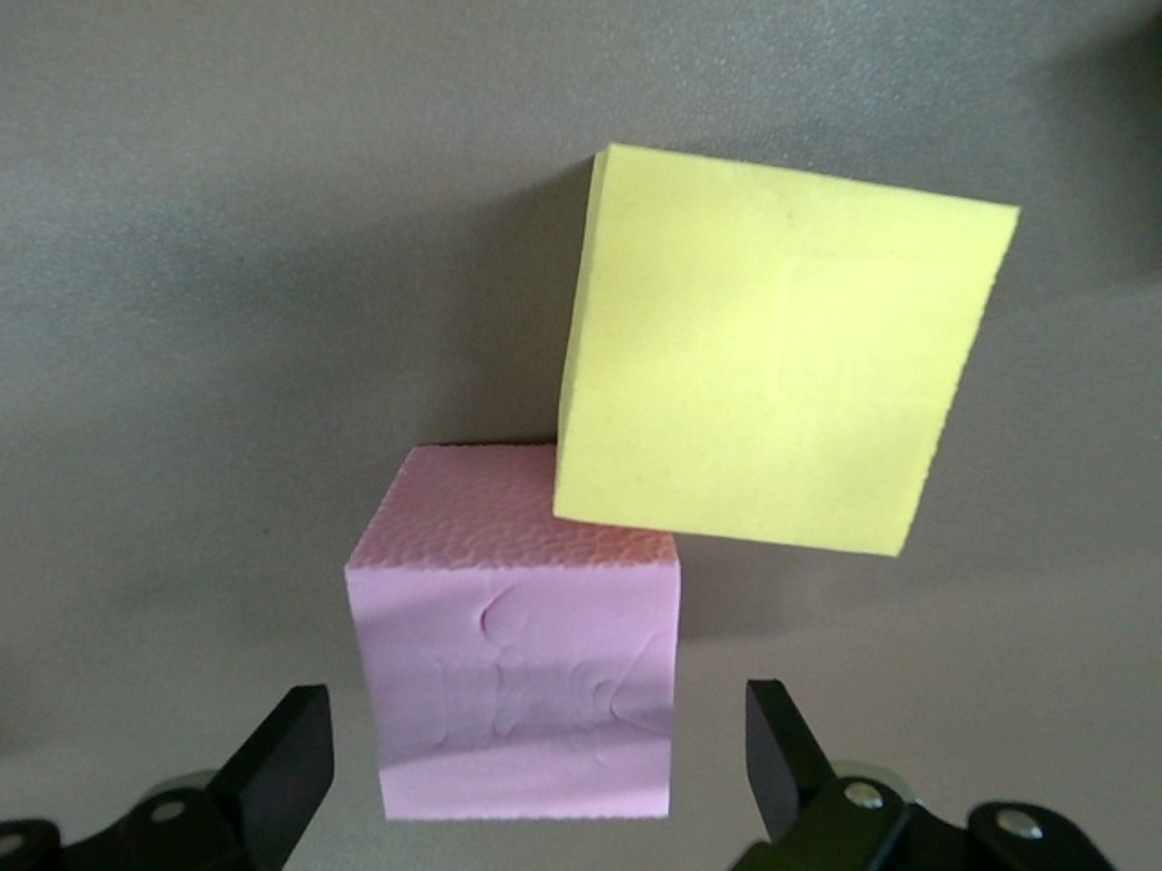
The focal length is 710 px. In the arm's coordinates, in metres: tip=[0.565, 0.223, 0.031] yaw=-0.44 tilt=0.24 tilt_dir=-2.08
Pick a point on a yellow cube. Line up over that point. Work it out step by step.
Yellow cube: at (783, 345)
Spot straight below the gripper: (539, 694)
Error right in the picture ≈ 0.042 m
Error up in the picture ≈ 0.089 m
Picture right, in the arm's axes = (cos(yaw), sin(yaw)) = (cos(-0.44), sin(-0.44)) = (0.905, -0.426)
Picture up, in the arm's axes = (-sin(yaw), cos(yaw)) = (0.426, 0.905)
Move = error right * picture right + error up * picture up = 0.042 * (0.905, -0.426) + 0.089 * (0.426, 0.905) = (0.076, 0.063) m
Goal = tip + move = (0.565, 0.223) + (0.076, 0.063) = (0.641, 0.286) m
Length of the move = sqrt(0.076^2 + 0.063^2) = 0.099 m
Lined up to begin with (within 0.02 m)? 0.099 >= 0.02, so no
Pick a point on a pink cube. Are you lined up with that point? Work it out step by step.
Pink cube: at (520, 672)
Spot straight below the gripper: (539, 694)
Error right in the picture ≈ -0.002 m
Error up in the picture ≈ 0.027 m
Picture right, in the arm's axes = (cos(yaw), sin(yaw)) = (cos(-0.44), sin(-0.44)) = (0.905, -0.426)
Picture up, in the arm's axes = (-sin(yaw), cos(yaw)) = (0.426, 0.905)
Move = error right * picture right + error up * picture up = -0.002 * (0.905, -0.426) + 0.027 * (0.426, 0.905) = (0.010, 0.025) m
Goal = tip + move = (0.565, 0.223) + (0.010, 0.025) = (0.575, 0.248) m
Length of the move = sqrt(0.010^2 + 0.025^2) = 0.027 m
Lined up (within 0.02 m)? 0.027 >= 0.02, so no
